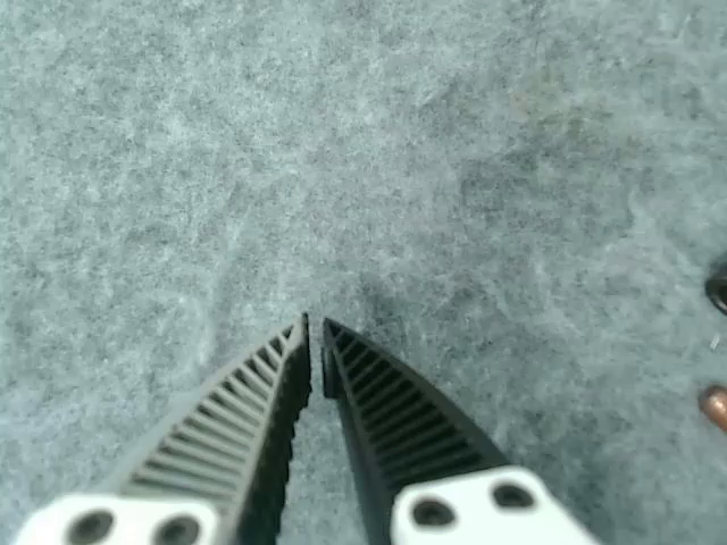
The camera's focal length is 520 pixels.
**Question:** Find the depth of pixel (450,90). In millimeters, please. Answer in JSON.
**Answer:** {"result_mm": 169}

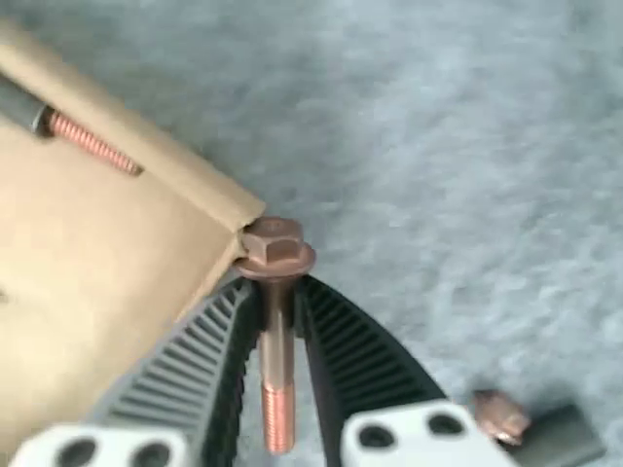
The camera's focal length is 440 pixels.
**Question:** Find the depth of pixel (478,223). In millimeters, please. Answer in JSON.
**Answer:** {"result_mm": 145}

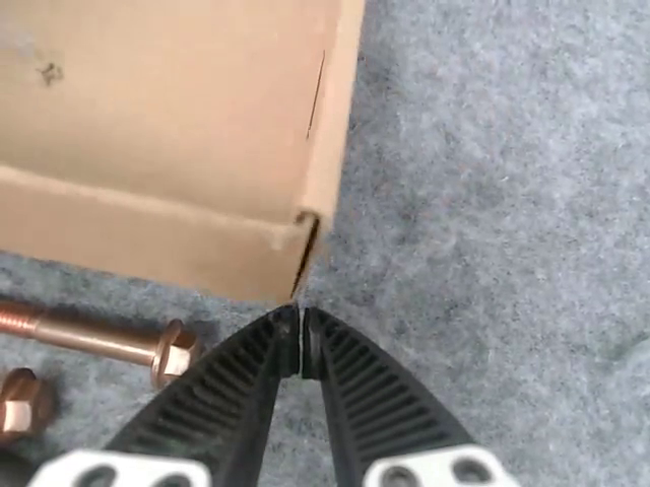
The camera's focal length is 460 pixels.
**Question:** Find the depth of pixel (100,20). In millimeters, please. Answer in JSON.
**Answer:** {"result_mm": 169}

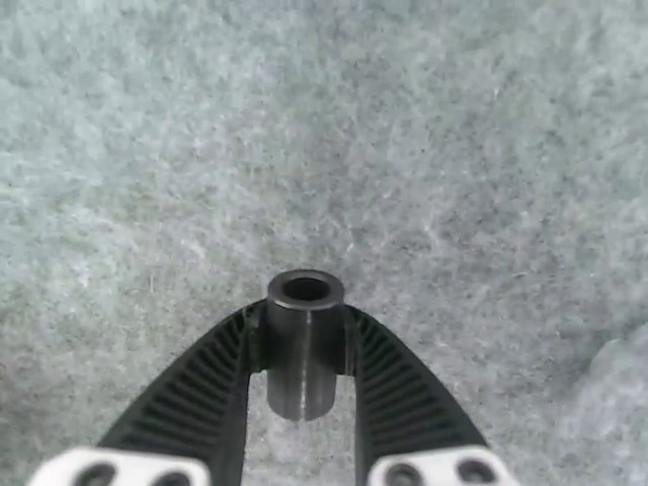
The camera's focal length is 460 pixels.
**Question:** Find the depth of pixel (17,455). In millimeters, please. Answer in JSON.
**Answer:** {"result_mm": 159}

